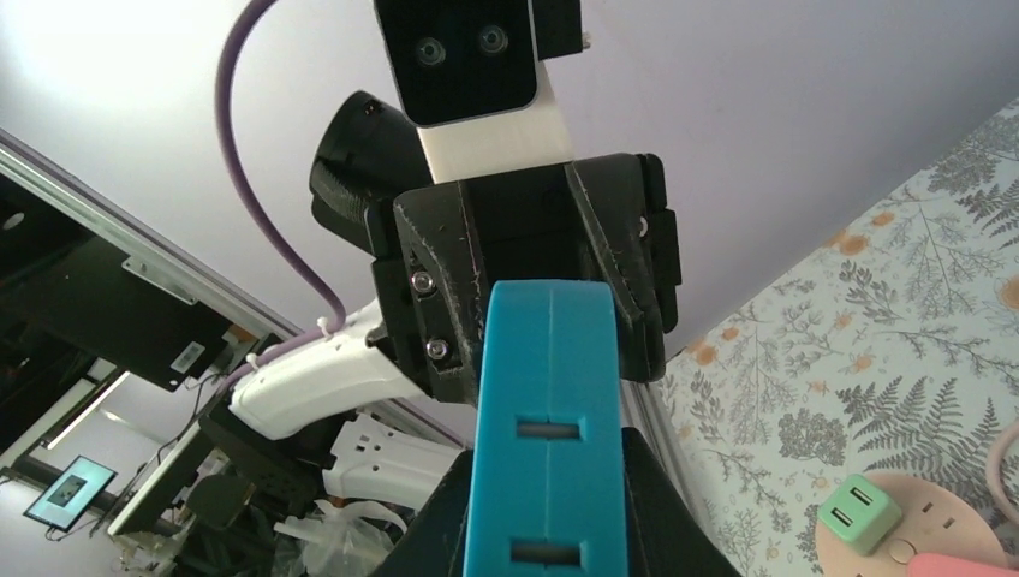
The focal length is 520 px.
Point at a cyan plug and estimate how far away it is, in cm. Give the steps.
Pixel: (860, 513)
Edge pixels: (839, 537), (881, 491)
Size in the image = √((881 - 839)² + (537 - 491)²) = 62 px
True size ≈ 3.9 cm
Distance from the camera = focal length · true size / size in the image = 520 · 3.9 / 62 = 32.7 cm
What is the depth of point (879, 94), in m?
0.578
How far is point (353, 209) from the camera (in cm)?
24.9
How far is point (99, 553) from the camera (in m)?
2.828
